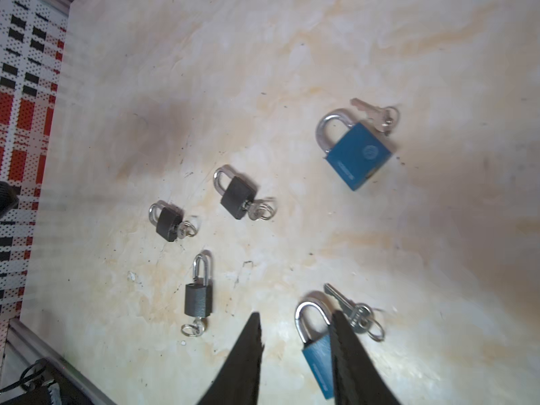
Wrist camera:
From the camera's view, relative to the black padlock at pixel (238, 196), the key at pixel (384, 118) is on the right.
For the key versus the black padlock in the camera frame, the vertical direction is up.
